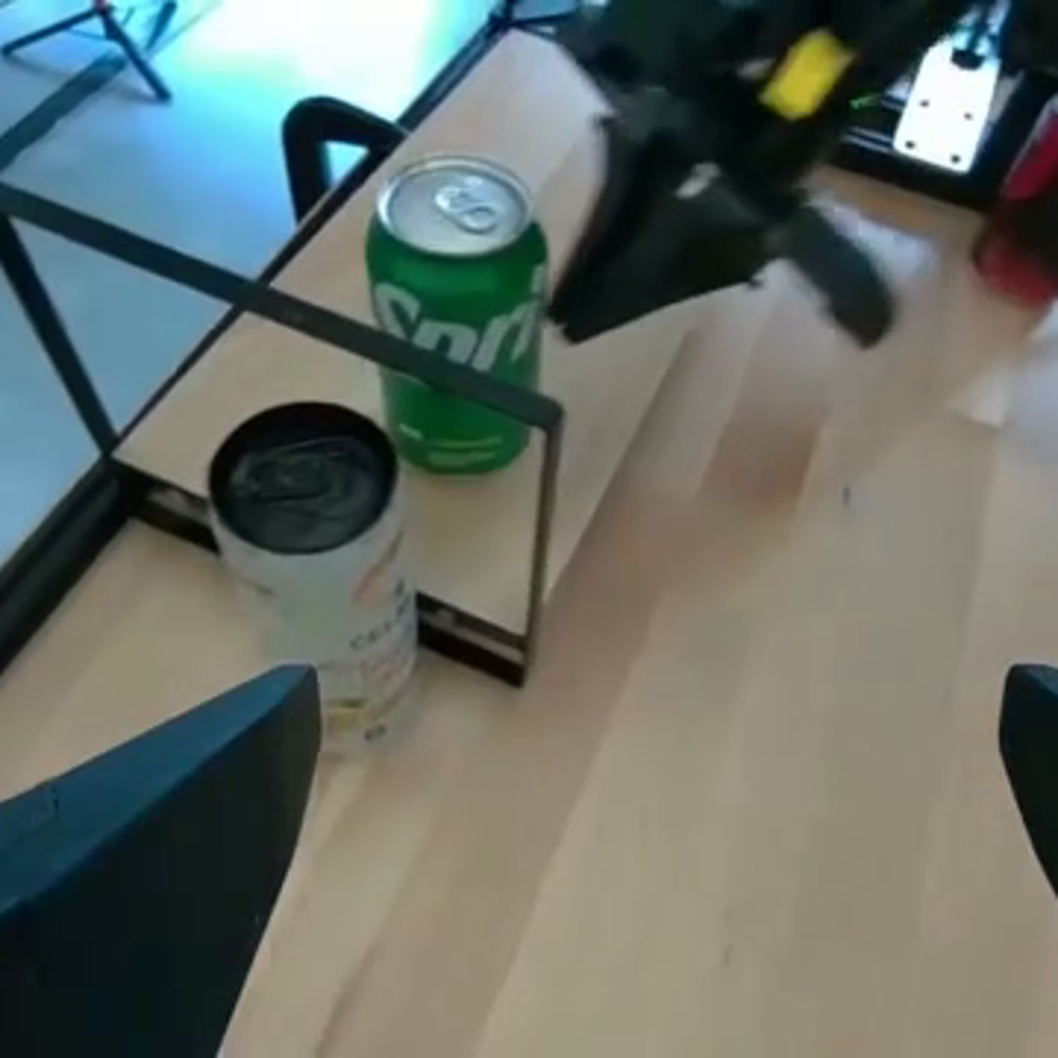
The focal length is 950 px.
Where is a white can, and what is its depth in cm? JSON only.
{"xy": [321, 559], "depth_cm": 26.4}
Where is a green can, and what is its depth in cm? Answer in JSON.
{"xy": [459, 327], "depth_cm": 32.6}
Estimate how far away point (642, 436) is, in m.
0.494
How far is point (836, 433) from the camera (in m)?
0.507
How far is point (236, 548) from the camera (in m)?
0.270
